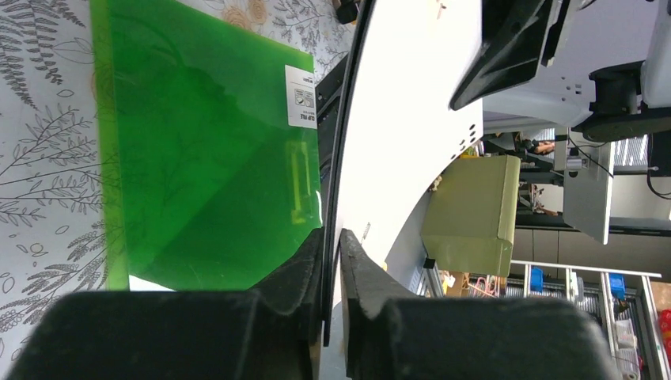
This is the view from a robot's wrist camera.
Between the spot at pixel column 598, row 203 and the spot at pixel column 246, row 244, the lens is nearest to the spot at pixel column 246, row 244.
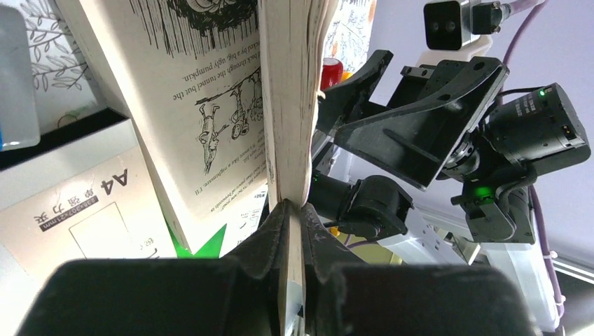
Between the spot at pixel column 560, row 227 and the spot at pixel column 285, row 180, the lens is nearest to the spot at pixel column 285, row 180.
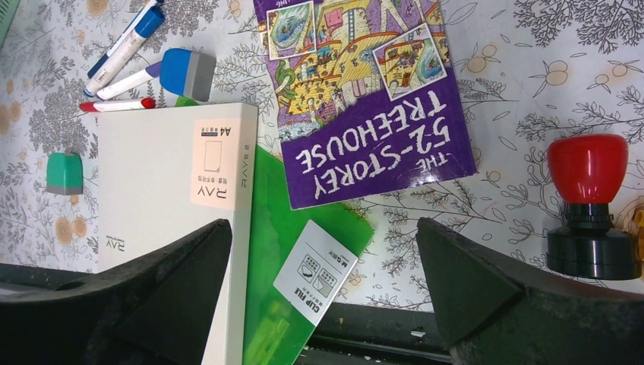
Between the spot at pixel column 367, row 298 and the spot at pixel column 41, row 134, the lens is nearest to the spot at pixel column 367, row 298.
